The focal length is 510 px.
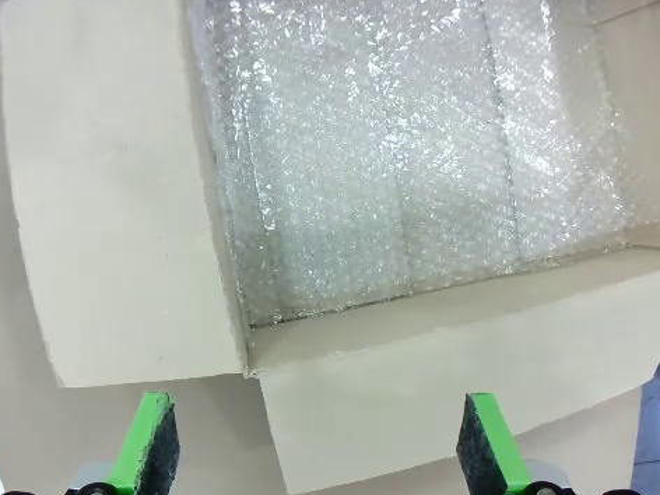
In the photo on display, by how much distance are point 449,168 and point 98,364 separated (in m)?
0.271

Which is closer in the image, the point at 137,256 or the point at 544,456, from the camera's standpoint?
the point at 137,256

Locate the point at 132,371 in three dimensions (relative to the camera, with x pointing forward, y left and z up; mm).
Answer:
(256, 108, -66)

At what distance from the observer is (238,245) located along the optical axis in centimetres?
33.5

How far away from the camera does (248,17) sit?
330 mm

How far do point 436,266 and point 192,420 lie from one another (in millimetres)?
214

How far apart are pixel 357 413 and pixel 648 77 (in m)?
0.354

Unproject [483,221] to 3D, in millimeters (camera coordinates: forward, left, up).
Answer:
(371, -115, 21)

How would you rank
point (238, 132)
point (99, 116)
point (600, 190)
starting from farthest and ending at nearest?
1. point (600, 190)
2. point (238, 132)
3. point (99, 116)

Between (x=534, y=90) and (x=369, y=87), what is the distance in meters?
0.137

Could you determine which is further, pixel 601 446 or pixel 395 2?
pixel 601 446

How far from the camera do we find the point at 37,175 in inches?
9.78

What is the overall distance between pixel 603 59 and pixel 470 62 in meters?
0.139

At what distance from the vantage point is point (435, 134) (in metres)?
0.360

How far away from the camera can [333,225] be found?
34.8 centimetres

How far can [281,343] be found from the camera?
0.302m

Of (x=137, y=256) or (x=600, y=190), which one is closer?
(x=137, y=256)

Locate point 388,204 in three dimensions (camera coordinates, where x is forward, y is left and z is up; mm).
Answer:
(355, -41, 30)

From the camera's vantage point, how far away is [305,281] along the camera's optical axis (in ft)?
1.145

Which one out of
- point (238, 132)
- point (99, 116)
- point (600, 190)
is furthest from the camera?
point (600, 190)

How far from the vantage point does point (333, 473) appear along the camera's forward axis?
11.41 inches

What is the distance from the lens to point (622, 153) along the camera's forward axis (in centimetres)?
38.8

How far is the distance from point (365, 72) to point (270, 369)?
0.711 feet
